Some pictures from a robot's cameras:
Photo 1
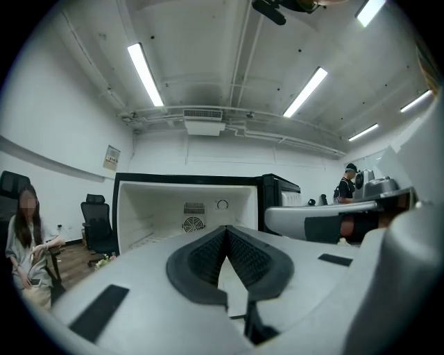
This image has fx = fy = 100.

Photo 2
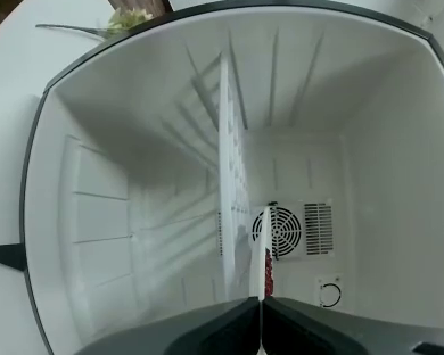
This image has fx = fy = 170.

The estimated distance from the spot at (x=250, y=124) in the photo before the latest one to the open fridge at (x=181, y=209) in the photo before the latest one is 2.86 m.
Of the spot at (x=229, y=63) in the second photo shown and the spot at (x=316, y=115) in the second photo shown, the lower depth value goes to the spot at (x=229, y=63) in the second photo shown.
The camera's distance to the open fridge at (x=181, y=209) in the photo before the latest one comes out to 0.40 m.
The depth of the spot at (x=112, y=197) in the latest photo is 0.27 m.
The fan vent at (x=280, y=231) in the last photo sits 0.24 m from the camera.
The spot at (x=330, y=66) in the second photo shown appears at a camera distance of 0.14 m.
